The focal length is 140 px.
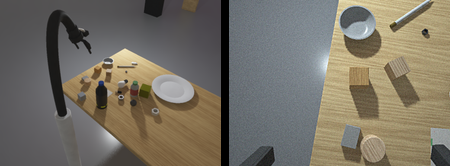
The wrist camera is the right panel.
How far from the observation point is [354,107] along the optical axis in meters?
0.303

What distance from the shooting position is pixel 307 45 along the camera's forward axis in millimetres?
1031

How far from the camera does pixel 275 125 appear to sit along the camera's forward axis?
3.057ft

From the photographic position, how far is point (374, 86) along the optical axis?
309 millimetres

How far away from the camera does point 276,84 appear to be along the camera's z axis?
98.6cm

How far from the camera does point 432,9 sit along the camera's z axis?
34.1cm

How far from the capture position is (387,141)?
0.930 ft

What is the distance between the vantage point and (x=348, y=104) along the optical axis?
30.5 cm

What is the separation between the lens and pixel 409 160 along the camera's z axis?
272 mm
